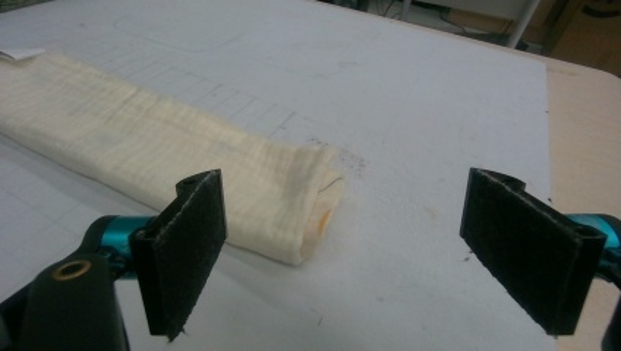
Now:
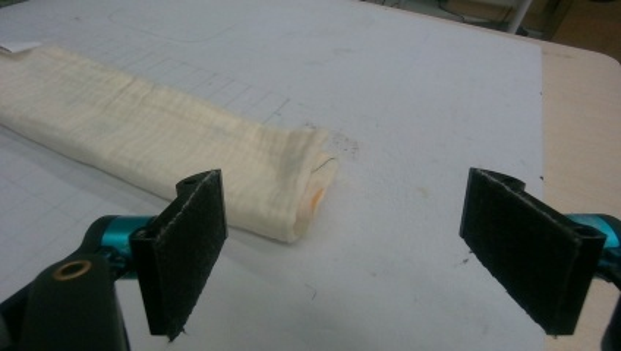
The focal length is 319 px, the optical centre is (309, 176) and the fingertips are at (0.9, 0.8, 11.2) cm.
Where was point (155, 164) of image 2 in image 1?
[159, 179]
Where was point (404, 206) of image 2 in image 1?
[412, 228]
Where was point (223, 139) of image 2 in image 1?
[228, 154]
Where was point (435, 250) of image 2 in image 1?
[443, 274]
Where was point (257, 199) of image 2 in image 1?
[262, 219]
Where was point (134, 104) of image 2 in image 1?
[137, 116]
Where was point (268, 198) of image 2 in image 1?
[274, 218]
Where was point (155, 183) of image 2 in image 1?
[159, 199]
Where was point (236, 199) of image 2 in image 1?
[242, 219]
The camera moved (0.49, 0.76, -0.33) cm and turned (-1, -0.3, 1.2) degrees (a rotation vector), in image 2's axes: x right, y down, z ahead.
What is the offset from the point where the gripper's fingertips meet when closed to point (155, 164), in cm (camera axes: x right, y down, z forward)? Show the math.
Match in image 1: (159, 179)
Lens distortion: small
Corrected for the turn = (159, 179) rotated by (1, 0.3, -1.2) degrees = (161, 177)
Shift in y = 177 - 164 = 13 px
Pixels from centre = 177 - 176 = 1 px
Depth = (focal length * move down - pixels from centre * move ahead) / shift = (319 * 0.76 - 1 * (-0.33)) / 13 = (242.44 - (-0.33)) / 13 = 242.77 / 13 = 18.7 cm
Right of the camera = (x - centre x) * depth / focal length = (155 - 309) * 18.7 / 319 = -9.0 cm
Down from the camera = (y - centre y) * depth / focal length = (164 - 176) * 18.7 / 319 = -0.7 cm
From the fingertips = (right, down, depth) - fingertips = (-9.0, -0.7, 18.7) - (0.9, 0.8, 11.2) = (-9.9, -1.5, 7.5) cm
Between the fingers? no
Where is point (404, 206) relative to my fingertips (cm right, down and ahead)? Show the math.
Match in image 1: (412, 228)
Lens distortion: small
Corrected for the turn = (412, 228) rotated by (1, 0.3, -1.2) degrees = (415, 220)
Shift in y = 220 - 206 = 14 px
Pixels from centre = 220 - 176 = 44 px
Depth = (focal length * move down - pixels from centre * move ahead) / shift = (319 * 0.76 - 44 * (-0.33)) / 14 = (242.44 - (-14.52)) / 14 = 256.96 / 14 = 18.4 cm
Right of the camera = (x - centre x) * depth / focal length = (404 - 309) * 18.4 / 319 = 5.5 cm
Down from the camera = (y - centre y) * depth / focal length = (206 - 176) * 18.4 / 319 = 1.7 cm
From the fingertips = (right, down, depth) - fingertips = (5.5, 1.7, 18.4) - (0.9, 0.8, 11.2) = (4.6, 0.9, 7.2) cm
Between the fingers? no
